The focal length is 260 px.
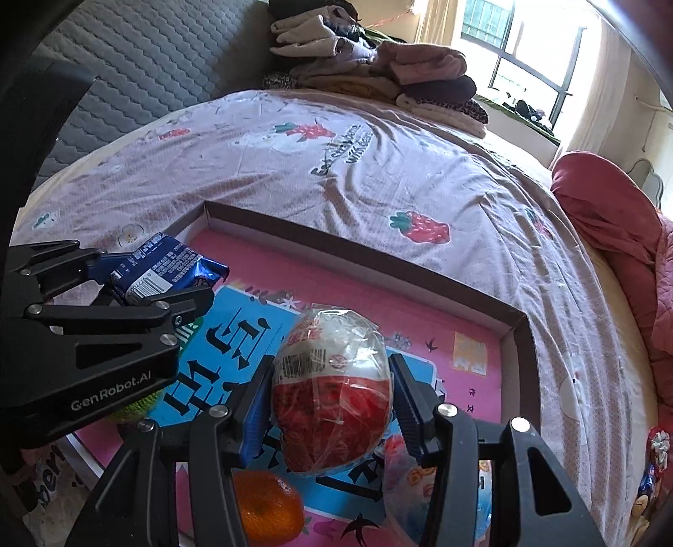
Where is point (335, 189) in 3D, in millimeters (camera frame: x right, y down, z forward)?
(2, -122, 286)

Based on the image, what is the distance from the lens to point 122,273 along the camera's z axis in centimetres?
11.6

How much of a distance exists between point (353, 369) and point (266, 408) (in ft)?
0.125

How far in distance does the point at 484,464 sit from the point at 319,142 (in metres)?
0.448

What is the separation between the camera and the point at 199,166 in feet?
0.957

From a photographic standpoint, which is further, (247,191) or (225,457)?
(247,191)

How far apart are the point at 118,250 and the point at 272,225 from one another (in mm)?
164

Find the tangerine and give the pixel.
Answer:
[269, 508]

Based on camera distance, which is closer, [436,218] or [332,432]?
[332,432]

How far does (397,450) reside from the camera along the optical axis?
0.107 m

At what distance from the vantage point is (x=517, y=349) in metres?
0.168

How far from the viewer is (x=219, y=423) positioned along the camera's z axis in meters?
0.067

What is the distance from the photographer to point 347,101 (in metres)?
0.583

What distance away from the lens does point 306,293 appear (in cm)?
19.2

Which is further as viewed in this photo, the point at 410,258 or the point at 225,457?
the point at 410,258

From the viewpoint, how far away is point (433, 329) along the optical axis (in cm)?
18.6

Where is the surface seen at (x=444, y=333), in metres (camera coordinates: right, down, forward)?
(0.085, 0.030, 0.184)

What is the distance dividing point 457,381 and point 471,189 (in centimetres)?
33.5
